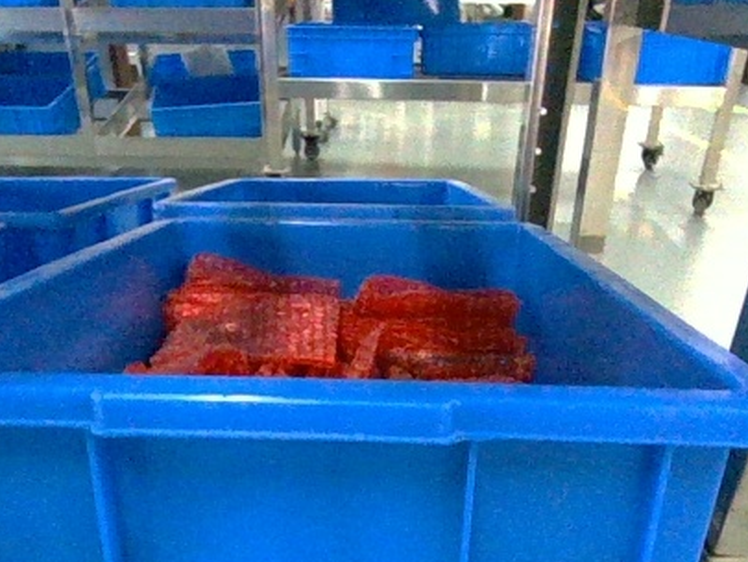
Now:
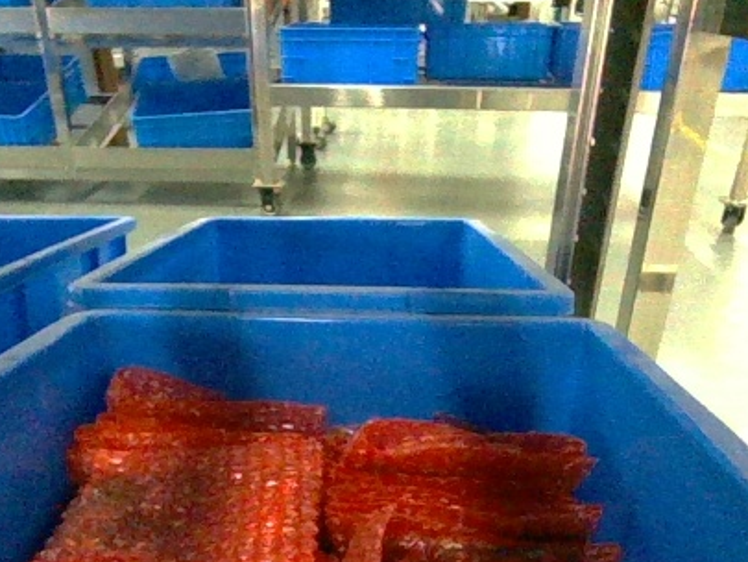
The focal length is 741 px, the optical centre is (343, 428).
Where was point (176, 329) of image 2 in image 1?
[233, 230]
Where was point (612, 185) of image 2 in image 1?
[559, 144]
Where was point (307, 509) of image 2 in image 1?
[330, 330]
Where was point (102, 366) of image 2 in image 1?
[180, 255]
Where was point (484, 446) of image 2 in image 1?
[448, 294]
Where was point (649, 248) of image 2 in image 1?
[589, 194]
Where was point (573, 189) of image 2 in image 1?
[529, 147]
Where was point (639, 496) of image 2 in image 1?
[544, 315]
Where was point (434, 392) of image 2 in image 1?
[416, 271]
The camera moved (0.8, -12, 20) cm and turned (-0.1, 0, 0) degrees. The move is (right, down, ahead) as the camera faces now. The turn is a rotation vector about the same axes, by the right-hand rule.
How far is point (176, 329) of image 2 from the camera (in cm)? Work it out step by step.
Same point in image 1: (233, 230)
Lens distortion: small
Corrected for the turn = (233, 230) rotated by (0.1, 0, 0) degrees = (233, 229)
Disparity in y = 229 - 329 = -100 px
Pixels from centre = 229 - 428 = -199 px
Depth = (focal length · move down - pixels from centre · move ahead) / disparity = (741 · (-12) - (-199) · 20) / (-100) = (-8892 - (-3980)) / (-100) = -4912 / (-100) = 49.1 cm
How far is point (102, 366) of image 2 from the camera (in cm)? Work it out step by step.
Same point in image 1: (180, 255)
Lens distortion: small
Corrected for the turn = (180, 255) rotated by (0.1, 0, 0) degrees = (180, 254)
Disparity in y = 254 - 366 = -112 px
Pixels from centre = 254 - 428 = -174 px
Depth = (focal length · move down - pixels from centre · move ahead) / disparity = (741 · (-12) - (-174) · 20) / (-112) = (-8892 - (-3480)) / (-112) = -5412 / (-112) = 48.3 cm
